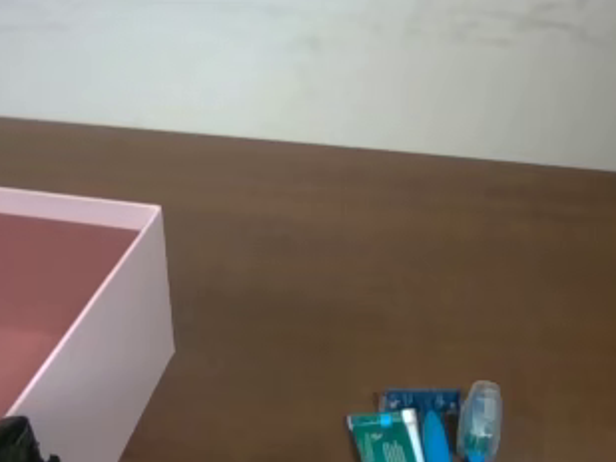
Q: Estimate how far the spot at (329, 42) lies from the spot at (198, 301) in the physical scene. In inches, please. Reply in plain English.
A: A string stretched from the spot at (198, 301) to the spot at (329, 42) would measure 11.6 inches.
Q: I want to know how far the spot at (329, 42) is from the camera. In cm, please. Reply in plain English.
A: The camera sees the spot at (329, 42) at a depth of 58.8 centimeters.
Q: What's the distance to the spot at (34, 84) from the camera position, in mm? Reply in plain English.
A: Seen from the camera, the spot at (34, 84) lies at a depth of 646 millimeters.
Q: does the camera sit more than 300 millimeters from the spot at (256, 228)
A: Yes
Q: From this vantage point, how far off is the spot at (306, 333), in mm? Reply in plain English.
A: Along the camera's viewing axis, the spot at (306, 333) is 386 millimeters out.
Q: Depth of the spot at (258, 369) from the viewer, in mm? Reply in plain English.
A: From the viewpoint of this photo, the spot at (258, 369) is 359 millimeters away.
